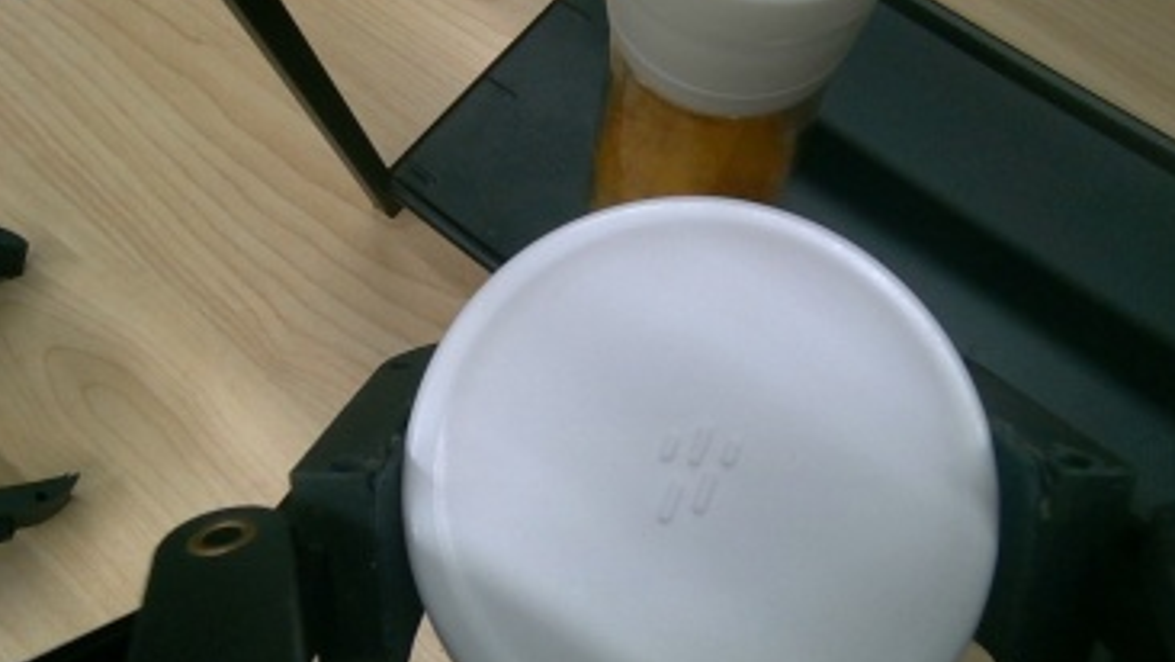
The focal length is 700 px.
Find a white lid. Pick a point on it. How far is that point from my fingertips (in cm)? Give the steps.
Where the fingertips would meet: pixel (657, 378), depth ≈ 11.2 cm
White lid: pixel (736, 24), depth ≈ 12.3 cm
Ahead = object depth − fingertip depth = 12.3 − 11.2 = 1.1 cm
Right of the fingertips ≈ 1.5 cm
Down from the fingertips ≈ -6.2 cm
Total distance = √(ahead² + right² + down²) = √(1.1² + 1.5² + (-6.2)²) = 6.5 cm
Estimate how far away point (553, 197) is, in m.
0.258
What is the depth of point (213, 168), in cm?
27.9
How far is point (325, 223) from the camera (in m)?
0.272
